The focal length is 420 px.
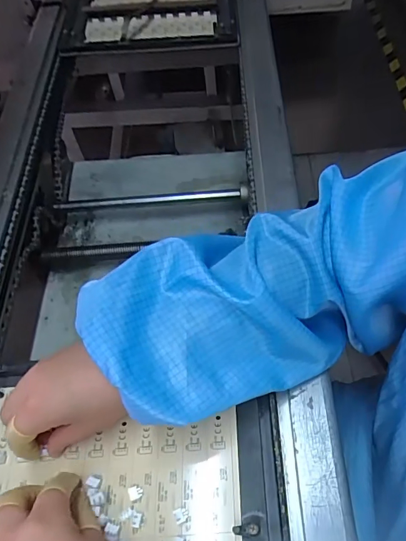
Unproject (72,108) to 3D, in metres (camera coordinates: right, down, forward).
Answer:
(-0.282, -0.349, 1.036)

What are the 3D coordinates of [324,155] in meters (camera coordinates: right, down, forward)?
(0.441, -0.407, 1.560)

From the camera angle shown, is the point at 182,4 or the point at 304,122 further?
the point at 304,122

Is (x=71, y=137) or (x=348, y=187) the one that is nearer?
(x=348, y=187)

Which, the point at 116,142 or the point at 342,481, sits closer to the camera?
the point at 342,481

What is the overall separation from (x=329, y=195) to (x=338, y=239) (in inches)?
1.49

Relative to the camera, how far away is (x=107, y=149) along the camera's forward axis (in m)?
1.140

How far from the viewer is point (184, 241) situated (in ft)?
1.069

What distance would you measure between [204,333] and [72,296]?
313 mm

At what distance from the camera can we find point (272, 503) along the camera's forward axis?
294 millimetres

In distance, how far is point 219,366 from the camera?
313 mm

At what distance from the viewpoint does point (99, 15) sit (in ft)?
2.383

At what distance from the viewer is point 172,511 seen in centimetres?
30.2

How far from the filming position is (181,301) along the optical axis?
322mm

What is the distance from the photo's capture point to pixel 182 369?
0.981 feet

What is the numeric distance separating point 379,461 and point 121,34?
2.251 ft

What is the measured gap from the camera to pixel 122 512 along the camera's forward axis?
30.1cm

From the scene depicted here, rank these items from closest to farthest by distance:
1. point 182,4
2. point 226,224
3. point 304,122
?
1. point 226,224
2. point 182,4
3. point 304,122

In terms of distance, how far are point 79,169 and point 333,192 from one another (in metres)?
0.491

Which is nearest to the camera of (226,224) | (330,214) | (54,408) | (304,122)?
(54,408)

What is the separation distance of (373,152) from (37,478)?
1.586 metres

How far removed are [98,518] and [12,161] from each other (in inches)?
16.59

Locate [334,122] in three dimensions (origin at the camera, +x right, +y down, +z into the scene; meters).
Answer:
(0.497, -0.544, 1.630)
